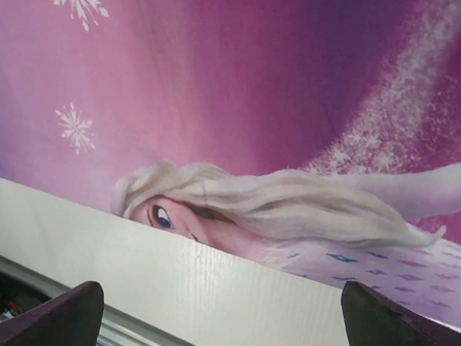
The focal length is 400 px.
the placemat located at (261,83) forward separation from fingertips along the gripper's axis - 3.9 in
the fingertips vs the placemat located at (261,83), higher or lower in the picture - lower
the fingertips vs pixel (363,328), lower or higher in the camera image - higher
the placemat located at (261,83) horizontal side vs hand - right
